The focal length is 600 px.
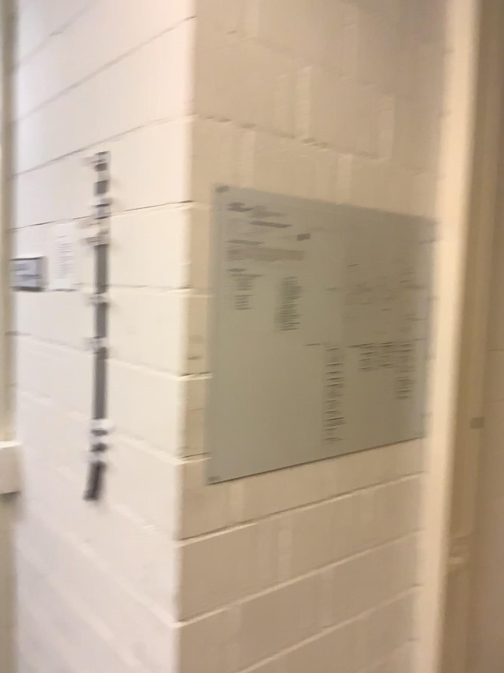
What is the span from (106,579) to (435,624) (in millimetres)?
832

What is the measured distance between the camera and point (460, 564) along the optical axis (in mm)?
1526

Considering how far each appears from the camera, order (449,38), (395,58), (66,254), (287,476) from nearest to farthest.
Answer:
(287,476)
(395,58)
(449,38)
(66,254)

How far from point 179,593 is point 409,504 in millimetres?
614

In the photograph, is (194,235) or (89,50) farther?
(89,50)

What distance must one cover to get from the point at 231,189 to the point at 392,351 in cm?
54

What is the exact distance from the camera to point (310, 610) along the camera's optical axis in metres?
1.26

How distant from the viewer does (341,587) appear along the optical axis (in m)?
1.31

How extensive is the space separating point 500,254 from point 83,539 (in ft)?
4.27

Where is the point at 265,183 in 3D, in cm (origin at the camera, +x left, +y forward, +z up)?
(-2, 108, 27)

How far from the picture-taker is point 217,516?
110 cm

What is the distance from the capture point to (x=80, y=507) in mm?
1569

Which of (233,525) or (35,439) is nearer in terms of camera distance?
(233,525)

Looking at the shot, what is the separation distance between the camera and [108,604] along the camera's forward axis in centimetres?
142

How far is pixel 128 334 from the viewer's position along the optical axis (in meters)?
1.22

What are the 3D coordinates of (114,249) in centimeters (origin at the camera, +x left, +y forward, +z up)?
(27, 120, 17)

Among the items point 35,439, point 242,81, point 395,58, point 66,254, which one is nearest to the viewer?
point 242,81

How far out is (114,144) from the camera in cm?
127

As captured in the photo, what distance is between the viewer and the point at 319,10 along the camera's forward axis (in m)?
1.12

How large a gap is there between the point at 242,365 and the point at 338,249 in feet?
1.03

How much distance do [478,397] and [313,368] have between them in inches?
20.9

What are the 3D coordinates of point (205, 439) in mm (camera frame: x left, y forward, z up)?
(82, 1065, -181)

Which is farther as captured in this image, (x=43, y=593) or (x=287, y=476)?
(x=43, y=593)
